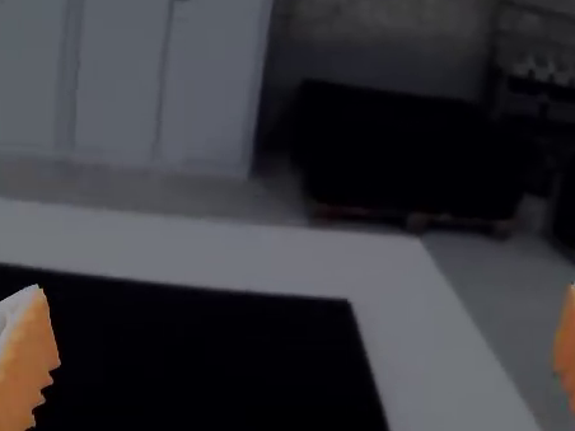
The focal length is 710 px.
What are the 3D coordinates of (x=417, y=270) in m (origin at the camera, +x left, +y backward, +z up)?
(-0.208, -1.110, -0.088)

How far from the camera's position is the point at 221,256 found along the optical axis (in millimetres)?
1052

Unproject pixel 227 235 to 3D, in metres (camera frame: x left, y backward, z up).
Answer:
(0.097, -1.129, -0.033)

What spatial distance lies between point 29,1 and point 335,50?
5.546 feet

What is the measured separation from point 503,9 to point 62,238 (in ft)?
10.916

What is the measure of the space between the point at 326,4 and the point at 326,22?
101 mm

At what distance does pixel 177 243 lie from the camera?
107.0cm

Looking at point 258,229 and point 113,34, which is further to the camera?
point 113,34

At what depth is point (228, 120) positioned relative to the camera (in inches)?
135.62

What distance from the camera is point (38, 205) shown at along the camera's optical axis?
111.6 cm

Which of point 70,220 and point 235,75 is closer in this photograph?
point 70,220

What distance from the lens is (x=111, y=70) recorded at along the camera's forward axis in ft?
10.876

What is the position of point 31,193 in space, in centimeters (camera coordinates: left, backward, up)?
(115.1, -297.7, 9.1)

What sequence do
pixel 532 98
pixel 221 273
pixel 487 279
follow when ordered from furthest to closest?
pixel 532 98
pixel 487 279
pixel 221 273

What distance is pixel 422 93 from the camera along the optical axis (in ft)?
12.899

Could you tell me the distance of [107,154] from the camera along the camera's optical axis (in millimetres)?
3467

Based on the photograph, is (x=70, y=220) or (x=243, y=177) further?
(x=243, y=177)

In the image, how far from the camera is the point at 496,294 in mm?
2749

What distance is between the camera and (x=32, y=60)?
3.258 meters

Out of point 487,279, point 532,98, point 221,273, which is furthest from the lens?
point 532,98

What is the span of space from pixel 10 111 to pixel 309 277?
9.212ft

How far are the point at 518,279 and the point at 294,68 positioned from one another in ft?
5.628

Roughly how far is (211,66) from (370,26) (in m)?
0.987
